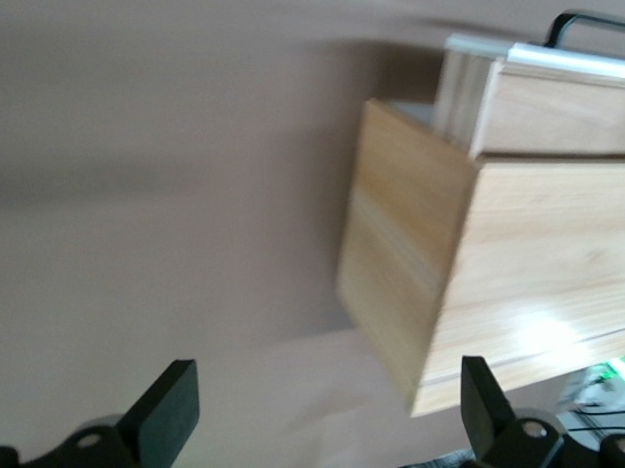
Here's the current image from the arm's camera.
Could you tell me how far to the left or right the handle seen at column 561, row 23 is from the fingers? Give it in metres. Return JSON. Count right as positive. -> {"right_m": 0.174}
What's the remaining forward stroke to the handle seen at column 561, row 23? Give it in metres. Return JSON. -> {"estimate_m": 0.213}
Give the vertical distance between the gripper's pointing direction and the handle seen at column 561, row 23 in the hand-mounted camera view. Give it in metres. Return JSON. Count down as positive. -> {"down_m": -0.186}
